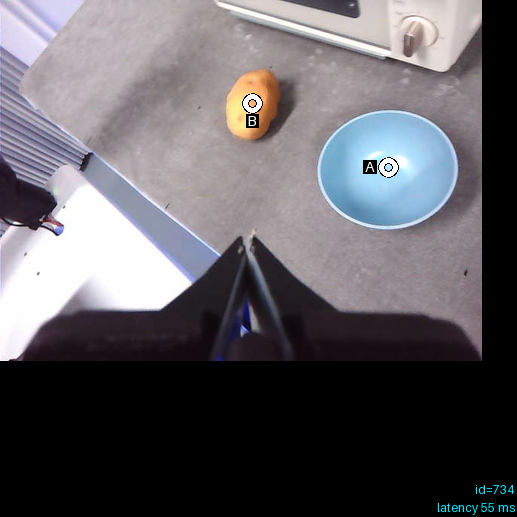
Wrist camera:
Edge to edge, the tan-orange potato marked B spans 6.8 cm.
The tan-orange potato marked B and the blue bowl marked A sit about 17.4 cm from each other.
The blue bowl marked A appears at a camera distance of 37.1 cm.
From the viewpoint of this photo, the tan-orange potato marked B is 41.7 cm away.
